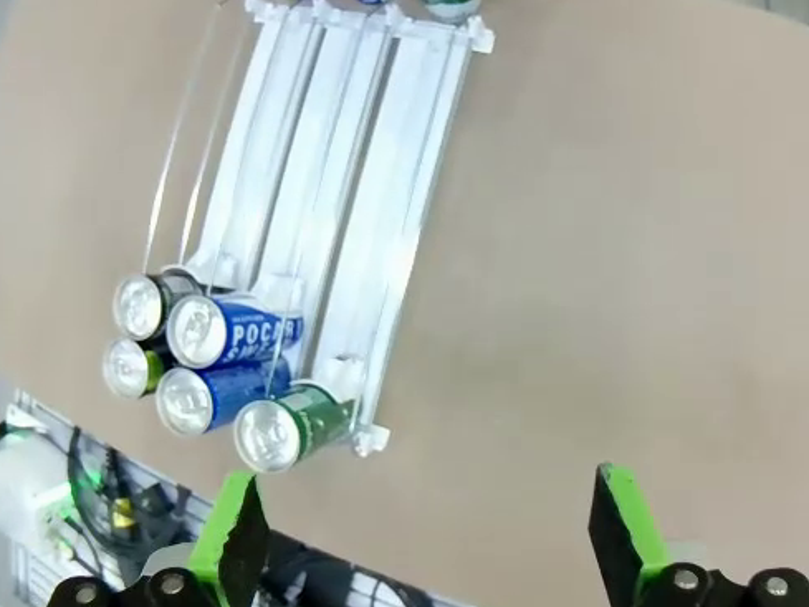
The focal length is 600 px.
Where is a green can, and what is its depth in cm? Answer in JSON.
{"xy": [282, 430], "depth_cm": 39.2}
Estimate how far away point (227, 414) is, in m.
0.43
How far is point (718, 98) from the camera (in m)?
0.46
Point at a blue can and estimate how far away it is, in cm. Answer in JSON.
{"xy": [197, 402], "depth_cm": 40.7}
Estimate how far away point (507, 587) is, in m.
0.50
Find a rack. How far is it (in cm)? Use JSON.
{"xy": [348, 96], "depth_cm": 52.2}
